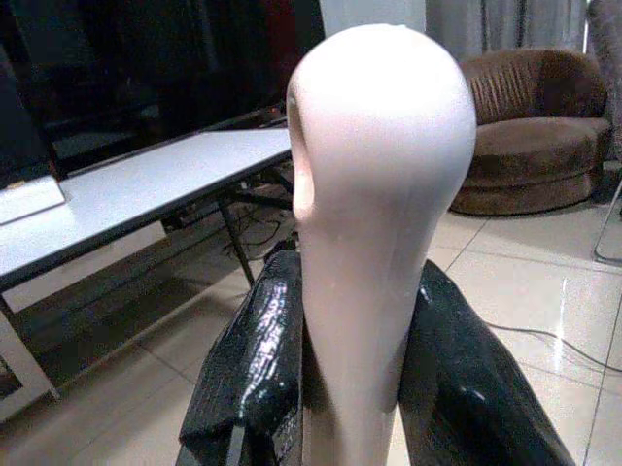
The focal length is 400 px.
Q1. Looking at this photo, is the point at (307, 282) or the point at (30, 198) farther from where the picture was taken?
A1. the point at (30, 198)

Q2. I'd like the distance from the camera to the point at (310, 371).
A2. about 0.074 metres

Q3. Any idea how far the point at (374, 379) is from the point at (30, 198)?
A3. about 1.075 metres

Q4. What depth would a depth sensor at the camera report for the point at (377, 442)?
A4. about 0.088 metres

